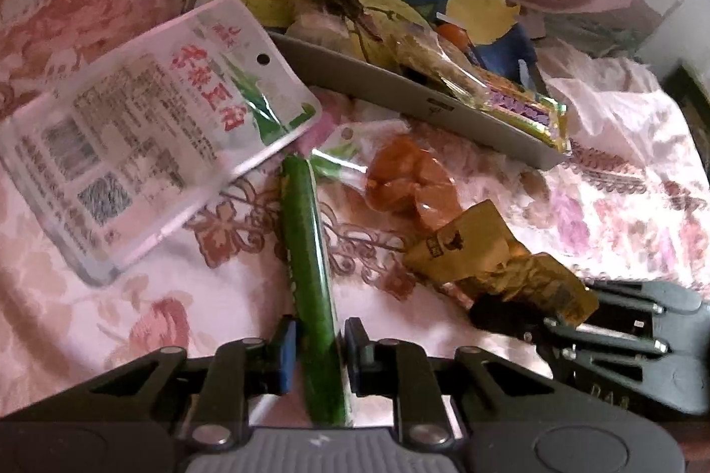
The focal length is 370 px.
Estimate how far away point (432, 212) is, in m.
0.211
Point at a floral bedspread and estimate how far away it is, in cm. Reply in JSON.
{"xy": [14, 319], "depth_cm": 10.4}
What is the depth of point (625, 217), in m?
0.378
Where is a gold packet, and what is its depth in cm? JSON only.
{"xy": [476, 253], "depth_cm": 17.7}
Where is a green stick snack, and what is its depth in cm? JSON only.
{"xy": [323, 374], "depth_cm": 13.9}
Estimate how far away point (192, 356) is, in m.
0.138
